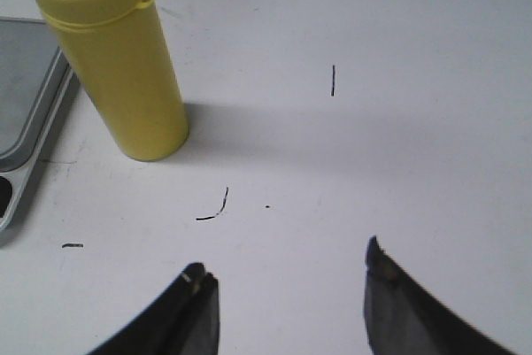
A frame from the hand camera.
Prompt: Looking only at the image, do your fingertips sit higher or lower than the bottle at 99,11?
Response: Lower.

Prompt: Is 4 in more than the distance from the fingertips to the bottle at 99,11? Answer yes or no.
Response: No.

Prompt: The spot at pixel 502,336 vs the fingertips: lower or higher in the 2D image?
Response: Lower.

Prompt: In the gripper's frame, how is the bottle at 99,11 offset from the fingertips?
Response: Left 4.0 in, then up 2.7 in, then forward 6.0 in.

